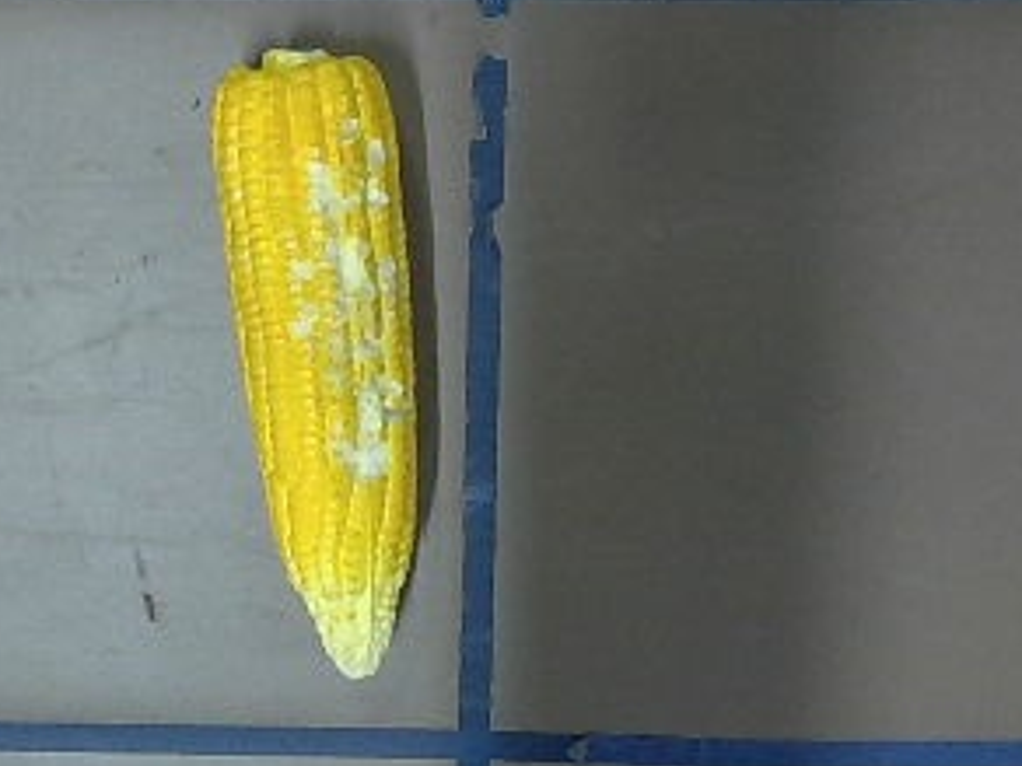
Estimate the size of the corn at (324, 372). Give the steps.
Real span ≈ 18.8 cm
Endpoints: (296, 52), (351, 675)
Span in the image = √((351 − 296)² + (675 − 52)²) = 625 px
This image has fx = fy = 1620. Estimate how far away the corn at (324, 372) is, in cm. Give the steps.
Depth = focal length × real span / span in the image = 1620 × 18.8 / 625 = 48.7 cm
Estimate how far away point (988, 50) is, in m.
0.466
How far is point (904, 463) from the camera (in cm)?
49.1
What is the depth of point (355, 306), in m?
0.453
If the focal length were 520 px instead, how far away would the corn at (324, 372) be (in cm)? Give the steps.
Depth = focal length × real span / span in the image = 520 × 18.8 / 625 = 15.6 cm
